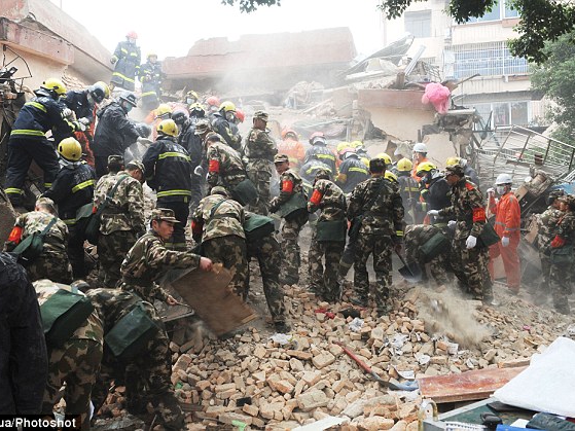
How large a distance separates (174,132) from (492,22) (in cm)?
2764

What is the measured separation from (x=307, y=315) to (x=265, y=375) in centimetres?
158

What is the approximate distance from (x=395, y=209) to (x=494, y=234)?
156cm

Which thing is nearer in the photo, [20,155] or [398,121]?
[20,155]

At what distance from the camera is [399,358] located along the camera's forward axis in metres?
6.31

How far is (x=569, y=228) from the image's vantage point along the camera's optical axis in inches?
364

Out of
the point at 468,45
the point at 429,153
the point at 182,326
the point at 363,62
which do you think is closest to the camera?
the point at 182,326

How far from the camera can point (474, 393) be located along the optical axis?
420 centimetres

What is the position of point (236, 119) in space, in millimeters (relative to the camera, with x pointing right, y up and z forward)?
(-956, 1777, 10893)

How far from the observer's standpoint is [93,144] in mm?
8894

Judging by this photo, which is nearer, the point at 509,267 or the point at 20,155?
the point at 20,155

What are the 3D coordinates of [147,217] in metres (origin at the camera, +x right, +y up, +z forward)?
(-2.11, -0.03, 8.83)

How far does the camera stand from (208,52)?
66.8 feet

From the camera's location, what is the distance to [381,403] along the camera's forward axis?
5106mm

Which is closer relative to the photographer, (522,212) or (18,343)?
(18,343)

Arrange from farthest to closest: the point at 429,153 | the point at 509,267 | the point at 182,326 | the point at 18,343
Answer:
the point at 429,153 → the point at 509,267 → the point at 182,326 → the point at 18,343

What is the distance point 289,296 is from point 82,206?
2.78m

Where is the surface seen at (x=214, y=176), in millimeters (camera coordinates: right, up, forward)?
(-980, 524, 7861)

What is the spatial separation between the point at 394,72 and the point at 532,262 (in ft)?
29.8

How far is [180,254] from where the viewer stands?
5135 millimetres

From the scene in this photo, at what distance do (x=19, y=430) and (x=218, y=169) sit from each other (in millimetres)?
5373

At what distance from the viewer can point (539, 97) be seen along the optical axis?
24424 mm

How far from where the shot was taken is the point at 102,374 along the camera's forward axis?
461cm
